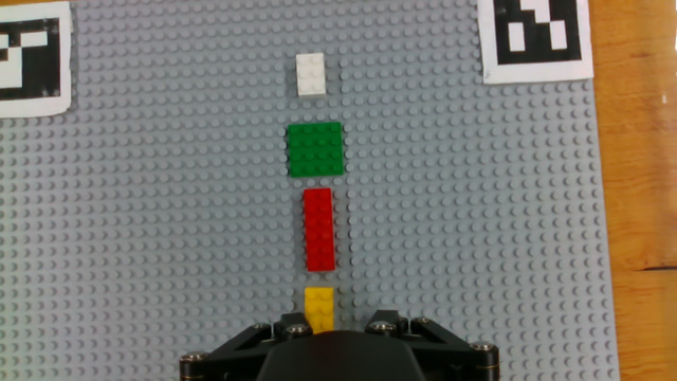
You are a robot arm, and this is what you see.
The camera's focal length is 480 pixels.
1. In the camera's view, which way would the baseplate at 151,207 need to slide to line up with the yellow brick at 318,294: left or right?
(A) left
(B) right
B
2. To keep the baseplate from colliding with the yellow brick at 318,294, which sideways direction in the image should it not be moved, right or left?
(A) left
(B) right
B
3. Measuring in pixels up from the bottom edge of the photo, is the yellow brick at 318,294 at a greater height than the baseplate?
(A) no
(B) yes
A
